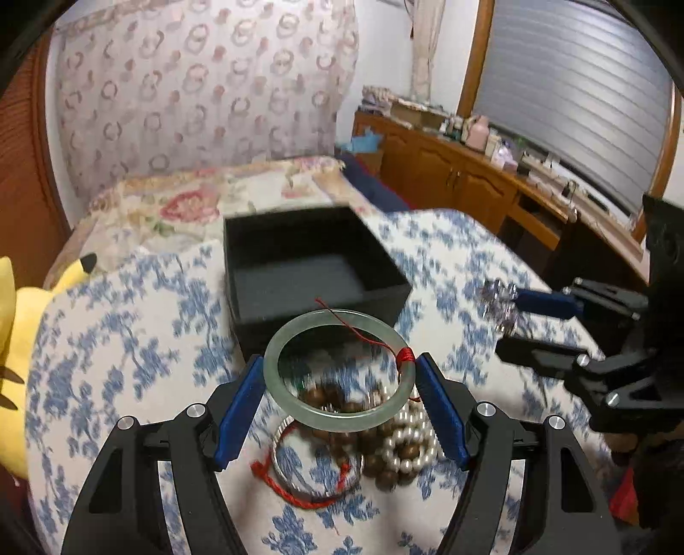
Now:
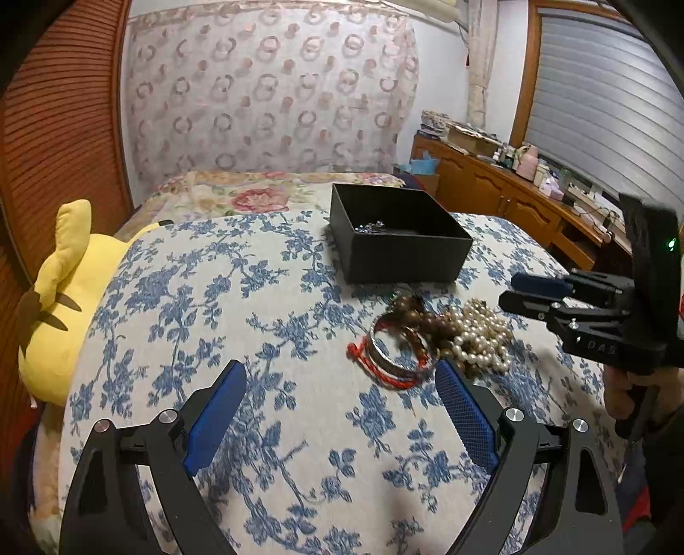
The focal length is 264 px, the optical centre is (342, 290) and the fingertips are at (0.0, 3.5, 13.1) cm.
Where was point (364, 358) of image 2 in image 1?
[271, 479]
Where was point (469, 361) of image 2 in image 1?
[403, 470]
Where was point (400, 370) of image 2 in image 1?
[313, 496]
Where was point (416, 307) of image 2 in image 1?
[331, 402]
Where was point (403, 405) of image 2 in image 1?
[324, 524]
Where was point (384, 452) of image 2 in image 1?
out of view
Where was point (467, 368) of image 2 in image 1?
[400, 477]
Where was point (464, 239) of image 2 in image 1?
[399, 287]
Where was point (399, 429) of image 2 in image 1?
[322, 549]
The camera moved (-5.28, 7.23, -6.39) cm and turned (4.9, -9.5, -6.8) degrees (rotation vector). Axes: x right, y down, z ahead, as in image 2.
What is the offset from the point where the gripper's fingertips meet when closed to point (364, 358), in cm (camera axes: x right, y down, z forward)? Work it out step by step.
In image 1: (271, 479)
Lens distortion: too large to triangulate
Depth by eye ≈ 18.4 cm
Right of the camera ≈ 1.6 cm
Down from the camera ≈ 4.9 cm
From the fingertips = (right, down, depth) - fingertips = (1.6, 4.9, 18.4) - (0.0, 3.5, 13.1) = (1.6, 1.4, 5.3) cm
Would closing now pinch that exact spot? no
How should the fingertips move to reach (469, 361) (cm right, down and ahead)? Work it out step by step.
In image 1: (403, 470)
Lens distortion: too large to triangulate
Depth by eye ≈ 17.9 cm
Right of the camera ≈ 9.7 cm
Down from the camera ≈ 5.4 cm
From the fingertips = (right, down, depth) - fingertips = (9.7, 5.4, 17.9) - (0.0, 3.5, 13.1) = (9.7, 1.9, 4.8) cm
Would closing now pinch that exact spot? no
